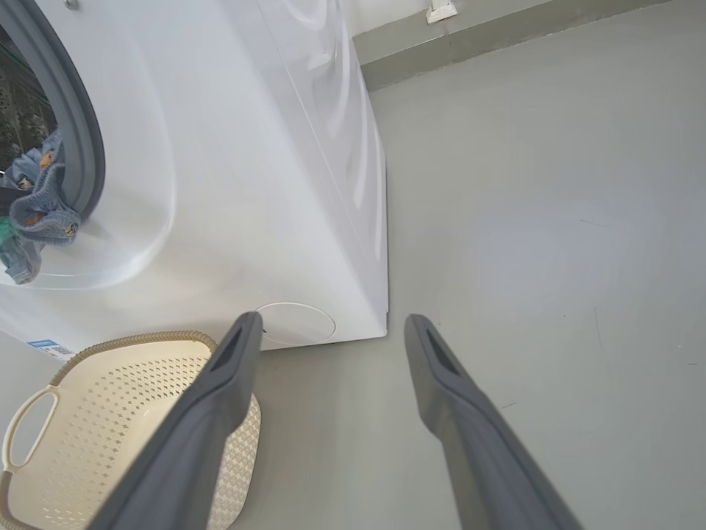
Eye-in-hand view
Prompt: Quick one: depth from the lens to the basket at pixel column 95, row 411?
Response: about 47.2 cm

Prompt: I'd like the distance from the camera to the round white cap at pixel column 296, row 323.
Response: about 43.6 cm

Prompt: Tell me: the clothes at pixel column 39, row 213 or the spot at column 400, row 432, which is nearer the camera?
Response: the clothes at pixel column 39, row 213

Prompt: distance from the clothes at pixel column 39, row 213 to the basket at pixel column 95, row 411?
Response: about 32.3 cm

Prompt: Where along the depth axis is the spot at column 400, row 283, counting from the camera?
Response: about 51.3 cm

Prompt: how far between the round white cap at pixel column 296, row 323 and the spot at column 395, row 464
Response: about 18.5 cm

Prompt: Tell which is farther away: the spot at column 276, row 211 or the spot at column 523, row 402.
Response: the spot at column 523, row 402

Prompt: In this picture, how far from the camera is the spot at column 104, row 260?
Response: about 37.1 cm

